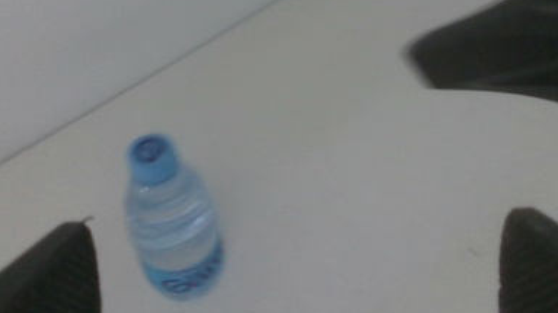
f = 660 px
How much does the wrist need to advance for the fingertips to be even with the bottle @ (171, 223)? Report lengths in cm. approx. 27.1 centimetres
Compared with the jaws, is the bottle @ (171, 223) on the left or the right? left
